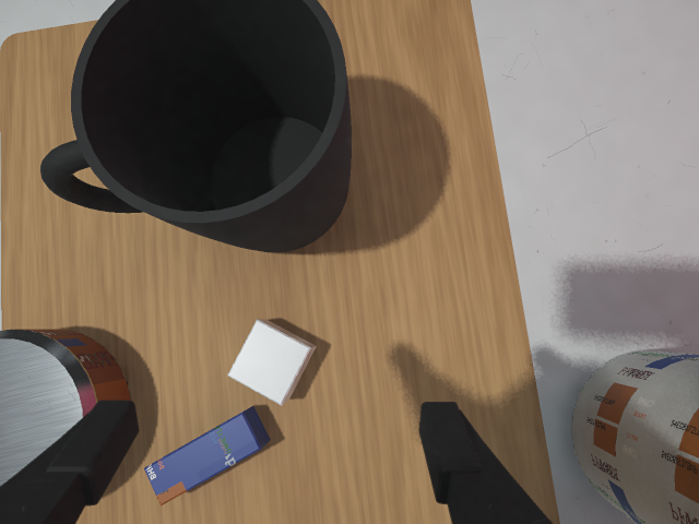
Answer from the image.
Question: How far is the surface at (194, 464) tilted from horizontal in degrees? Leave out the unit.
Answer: 0

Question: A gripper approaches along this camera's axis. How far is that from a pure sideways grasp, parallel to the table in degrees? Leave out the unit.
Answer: 81

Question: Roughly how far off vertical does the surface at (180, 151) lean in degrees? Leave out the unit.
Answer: 5

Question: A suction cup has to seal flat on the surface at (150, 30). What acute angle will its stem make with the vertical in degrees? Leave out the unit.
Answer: 89

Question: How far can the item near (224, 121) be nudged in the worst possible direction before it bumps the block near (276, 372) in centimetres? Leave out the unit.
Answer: 3

